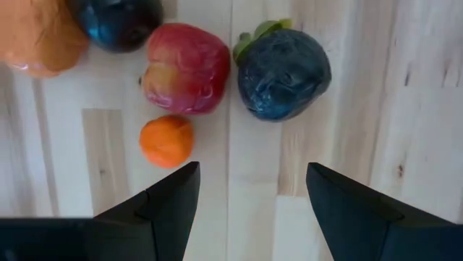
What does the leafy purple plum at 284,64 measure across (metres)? 0.059 metres.
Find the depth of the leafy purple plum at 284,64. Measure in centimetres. 13.9 centimetres.
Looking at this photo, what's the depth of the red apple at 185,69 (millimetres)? 144 millimetres.
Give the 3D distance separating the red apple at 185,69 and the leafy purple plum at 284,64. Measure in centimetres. 6.0 centimetres.
